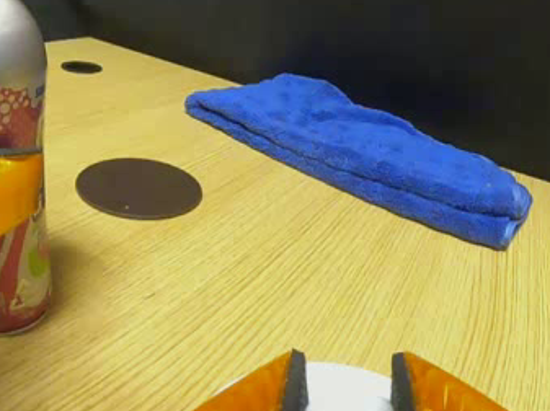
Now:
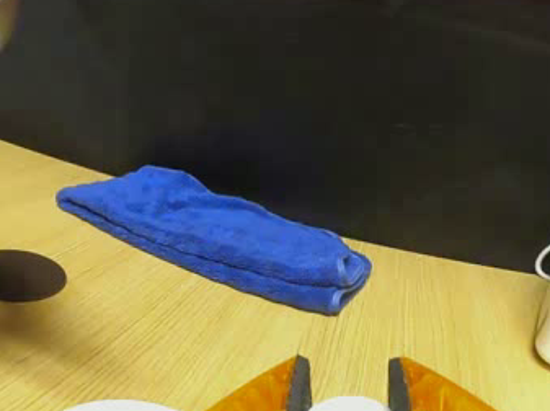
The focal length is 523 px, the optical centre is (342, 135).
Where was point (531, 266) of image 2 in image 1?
out of view
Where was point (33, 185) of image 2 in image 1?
[158, 90]
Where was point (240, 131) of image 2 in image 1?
[398, 43]
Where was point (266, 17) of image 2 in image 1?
out of view
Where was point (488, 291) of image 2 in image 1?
out of view
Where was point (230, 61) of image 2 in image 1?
out of view
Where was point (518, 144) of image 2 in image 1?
out of view
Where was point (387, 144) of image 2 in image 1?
out of view
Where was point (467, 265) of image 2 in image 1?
out of view
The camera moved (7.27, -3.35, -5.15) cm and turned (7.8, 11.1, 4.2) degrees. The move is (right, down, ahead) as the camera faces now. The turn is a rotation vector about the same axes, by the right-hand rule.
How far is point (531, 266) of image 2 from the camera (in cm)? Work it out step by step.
In image 1: out of view, so can't triangulate
Depth ~ 63.1 cm
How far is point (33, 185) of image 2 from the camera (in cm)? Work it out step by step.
In image 1: (158, 90)
Lens distortion: too large to triangulate
Depth ~ 63.3 cm
